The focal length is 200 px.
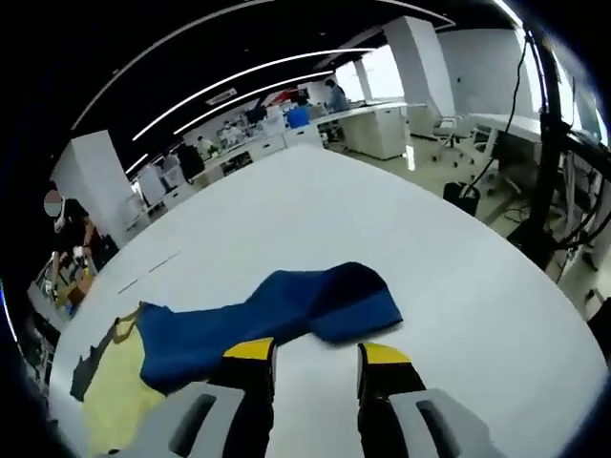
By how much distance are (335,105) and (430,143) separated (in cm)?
167.0

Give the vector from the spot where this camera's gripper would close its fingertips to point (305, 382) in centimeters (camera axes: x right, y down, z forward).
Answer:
(-1.7, 3.8, -1.0)

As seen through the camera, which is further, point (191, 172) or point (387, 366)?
point (191, 172)

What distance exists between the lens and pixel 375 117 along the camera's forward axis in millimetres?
2048

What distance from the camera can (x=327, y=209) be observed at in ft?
0.867

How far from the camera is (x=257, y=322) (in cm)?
17.0

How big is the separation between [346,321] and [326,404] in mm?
64

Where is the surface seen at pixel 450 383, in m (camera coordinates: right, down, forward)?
(0.086, 0.085, 0.083)

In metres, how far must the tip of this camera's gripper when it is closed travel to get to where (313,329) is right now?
0.025

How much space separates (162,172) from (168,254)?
2.199m

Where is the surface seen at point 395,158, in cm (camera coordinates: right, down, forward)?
(109.1, -117.4, 234.2)

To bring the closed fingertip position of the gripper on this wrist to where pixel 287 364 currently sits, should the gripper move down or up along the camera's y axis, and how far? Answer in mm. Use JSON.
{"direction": "down", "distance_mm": 32}

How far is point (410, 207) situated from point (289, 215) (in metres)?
0.164

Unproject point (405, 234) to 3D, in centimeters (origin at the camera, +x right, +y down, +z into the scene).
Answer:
(9.3, -1.3, 18.9)

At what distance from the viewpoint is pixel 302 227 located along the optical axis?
10.00 inches

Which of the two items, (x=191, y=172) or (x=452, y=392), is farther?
(x=191, y=172)

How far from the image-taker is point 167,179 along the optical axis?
1.788 meters

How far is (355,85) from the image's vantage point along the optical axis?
3582 mm

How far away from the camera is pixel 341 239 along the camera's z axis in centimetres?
21.3

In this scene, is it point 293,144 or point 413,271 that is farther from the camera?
point 293,144

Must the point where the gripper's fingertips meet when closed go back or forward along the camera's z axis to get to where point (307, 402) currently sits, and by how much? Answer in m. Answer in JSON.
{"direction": "back", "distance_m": 0.021}

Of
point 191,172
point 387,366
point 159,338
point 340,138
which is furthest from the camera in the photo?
point 340,138

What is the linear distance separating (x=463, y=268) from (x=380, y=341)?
9.5 cm

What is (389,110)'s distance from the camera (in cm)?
200.5

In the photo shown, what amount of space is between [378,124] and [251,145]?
1552 mm

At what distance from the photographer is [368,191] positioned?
267 mm

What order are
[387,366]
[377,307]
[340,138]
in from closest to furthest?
1. [387,366]
2. [377,307]
3. [340,138]
